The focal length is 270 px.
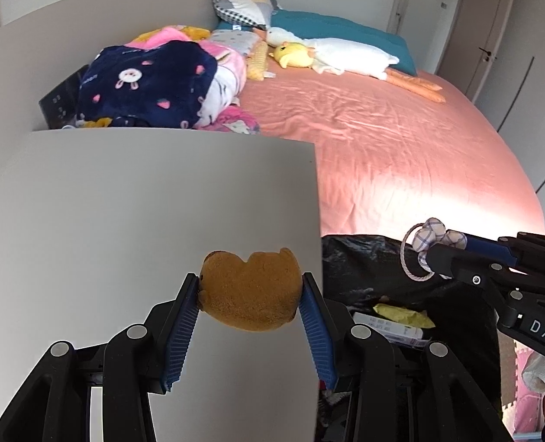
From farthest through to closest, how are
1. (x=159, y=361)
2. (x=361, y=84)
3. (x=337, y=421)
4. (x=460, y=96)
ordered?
(x=460, y=96)
(x=361, y=84)
(x=337, y=421)
(x=159, y=361)

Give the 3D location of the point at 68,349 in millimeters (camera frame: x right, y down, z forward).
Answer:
(-62, 41, 58)

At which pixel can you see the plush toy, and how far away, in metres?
(249, 294), 0.106 metres

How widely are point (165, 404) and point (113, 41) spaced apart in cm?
73.9

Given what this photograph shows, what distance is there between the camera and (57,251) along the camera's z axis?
0.19 metres

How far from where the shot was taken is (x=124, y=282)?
19.0cm

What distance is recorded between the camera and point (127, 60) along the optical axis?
368mm

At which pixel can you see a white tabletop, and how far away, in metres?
[119, 214], 0.231 metres

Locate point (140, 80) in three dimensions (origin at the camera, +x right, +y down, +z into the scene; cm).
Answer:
(-22.0, -24.2, 36.8)

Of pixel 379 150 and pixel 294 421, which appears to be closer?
pixel 294 421

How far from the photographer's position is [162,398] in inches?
6.04

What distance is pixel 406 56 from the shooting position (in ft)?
4.53

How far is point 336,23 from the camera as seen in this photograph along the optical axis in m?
1.35

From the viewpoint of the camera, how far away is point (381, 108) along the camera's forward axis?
1023mm

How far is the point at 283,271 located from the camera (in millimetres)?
111

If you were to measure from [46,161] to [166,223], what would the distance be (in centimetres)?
22.8

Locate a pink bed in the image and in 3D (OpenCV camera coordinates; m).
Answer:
(400,149), at (0.463, -0.255, 0.857)

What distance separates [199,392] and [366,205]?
698 millimetres

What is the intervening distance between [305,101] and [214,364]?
97.0cm

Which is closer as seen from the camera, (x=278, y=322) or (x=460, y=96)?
(x=278, y=322)
